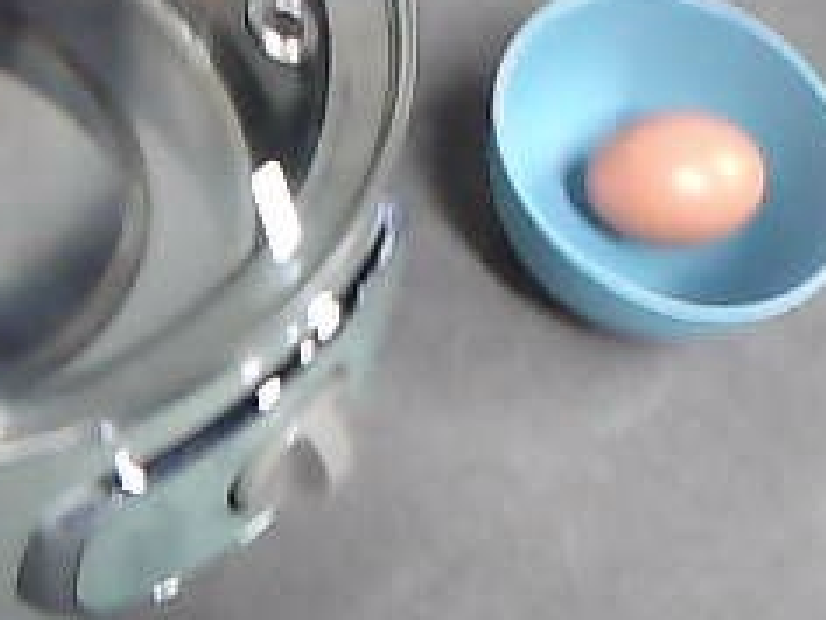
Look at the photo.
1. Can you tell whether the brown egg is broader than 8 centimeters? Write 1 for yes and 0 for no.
0
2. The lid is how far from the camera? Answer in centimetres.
Roughly 44.2 centimeters.
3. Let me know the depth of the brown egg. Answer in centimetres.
Roughly 48.1 centimeters.
